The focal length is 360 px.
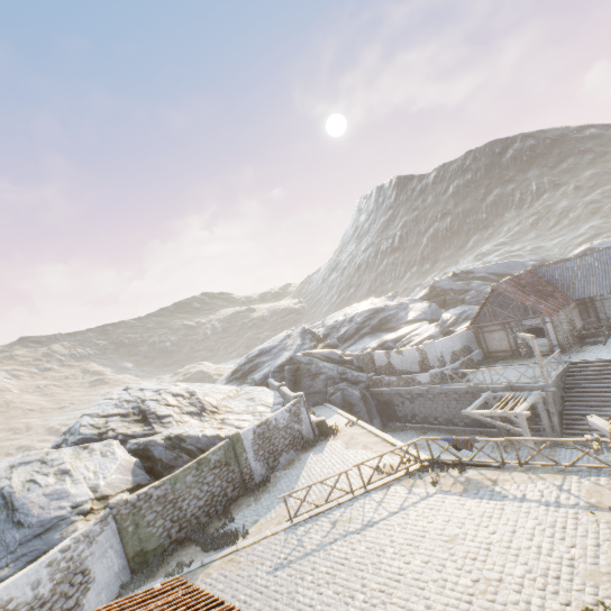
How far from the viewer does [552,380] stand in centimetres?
2217

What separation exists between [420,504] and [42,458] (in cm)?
1848

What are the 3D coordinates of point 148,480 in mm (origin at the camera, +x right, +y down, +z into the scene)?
(-8364, 9362, 18346)

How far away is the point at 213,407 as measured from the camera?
27.2 m

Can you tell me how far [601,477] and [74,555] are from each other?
1874 centimetres

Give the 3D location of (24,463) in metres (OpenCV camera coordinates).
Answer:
(-14.44, 8.16, 17.36)

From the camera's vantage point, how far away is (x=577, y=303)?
1167 inches

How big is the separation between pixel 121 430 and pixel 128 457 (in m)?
4.67

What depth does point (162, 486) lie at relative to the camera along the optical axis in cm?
1565

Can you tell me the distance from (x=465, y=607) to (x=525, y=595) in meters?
1.46

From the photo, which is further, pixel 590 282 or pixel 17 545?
pixel 590 282

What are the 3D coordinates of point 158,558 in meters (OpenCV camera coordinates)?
(-6.27, 10.86, 14.61)

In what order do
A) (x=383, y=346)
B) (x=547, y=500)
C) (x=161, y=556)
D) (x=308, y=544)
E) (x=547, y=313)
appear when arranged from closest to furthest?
1. (x=547, y=500)
2. (x=308, y=544)
3. (x=161, y=556)
4. (x=547, y=313)
5. (x=383, y=346)

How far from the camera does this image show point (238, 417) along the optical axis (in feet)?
85.7

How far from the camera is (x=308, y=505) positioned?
15839 millimetres

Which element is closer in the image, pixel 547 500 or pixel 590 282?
pixel 547 500

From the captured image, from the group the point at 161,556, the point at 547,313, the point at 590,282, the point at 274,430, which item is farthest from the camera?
the point at 590,282

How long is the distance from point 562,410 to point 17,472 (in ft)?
98.1

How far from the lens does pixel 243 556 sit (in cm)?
1354

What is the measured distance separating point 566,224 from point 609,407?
73825mm

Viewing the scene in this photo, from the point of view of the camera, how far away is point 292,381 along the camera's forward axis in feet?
111

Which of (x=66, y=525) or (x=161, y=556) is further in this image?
(x=161, y=556)

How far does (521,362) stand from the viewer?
27292 mm
